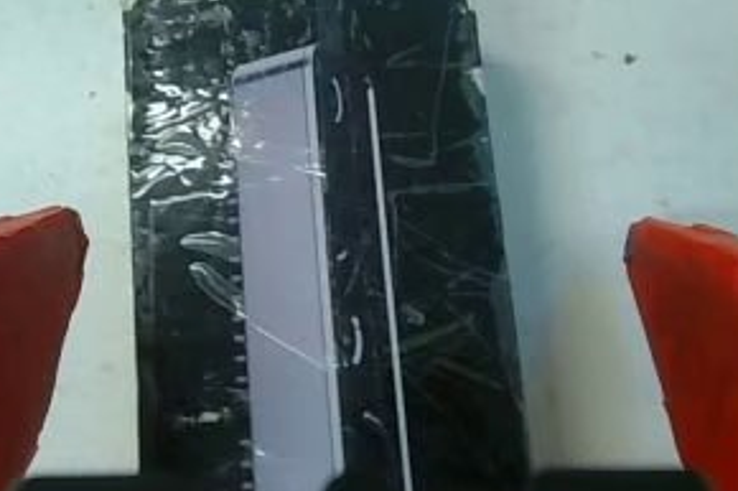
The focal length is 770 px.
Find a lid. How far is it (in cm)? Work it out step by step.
Position in the image: (321, 250)
Edge pixels: (133, 269), (500, 230)
Span in the image = √((500 − 133)² + (269 − 230)²) = 369 px
Actual span ≈ 5.3 cm
Distance from the camera = focal length × actual span ÷ span in the image = 770 × 5.3 ÷ 369 = 11.1 cm
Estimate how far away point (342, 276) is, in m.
0.107
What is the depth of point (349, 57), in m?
0.113
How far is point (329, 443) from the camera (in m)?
0.104
